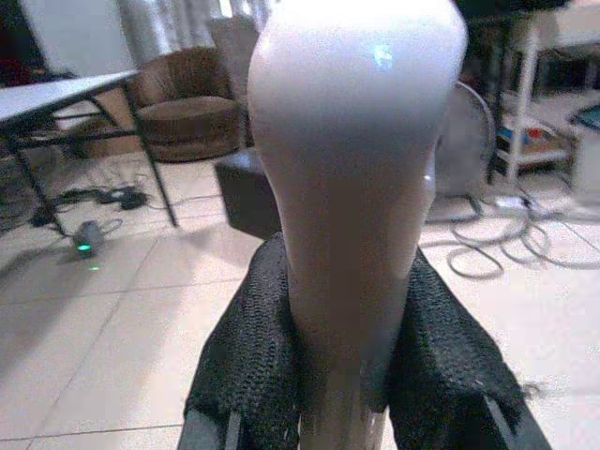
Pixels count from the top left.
[INFO] depth to the point at (389, 380): 69 mm
[INFO] 3D dist the point at (503, 271) to the point at (544, 248): 179 mm
[INFO] the point at (349, 427) z-depth: 72 mm
[INFO] the point at (304, 395) depth from viewpoint: 67 mm
[INFO] the point at (280, 313) camera distance: 63 mm
[INFO] the point at (503, 271) depth estimate: 1091 mm
[INFO] more distant of the point at (544, 248) / the point at (418, 290): the point at (544, 248)
[INFO] the point at (349, 427)–the point at (280, 313) distance: 28 mm
